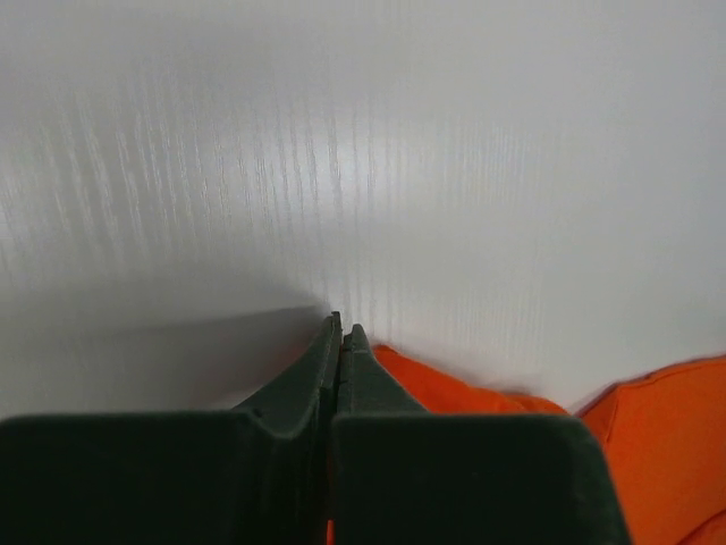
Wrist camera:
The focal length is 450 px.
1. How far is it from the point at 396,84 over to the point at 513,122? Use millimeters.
Estimated: 56mm.
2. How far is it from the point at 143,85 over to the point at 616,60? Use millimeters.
Estimated: 193mm.
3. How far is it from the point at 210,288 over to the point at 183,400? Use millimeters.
Estimated: 34mm.
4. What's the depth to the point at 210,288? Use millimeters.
About 125mm.
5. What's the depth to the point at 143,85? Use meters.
That's 0.105m.
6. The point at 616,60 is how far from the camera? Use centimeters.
Roughly 19.4cm.
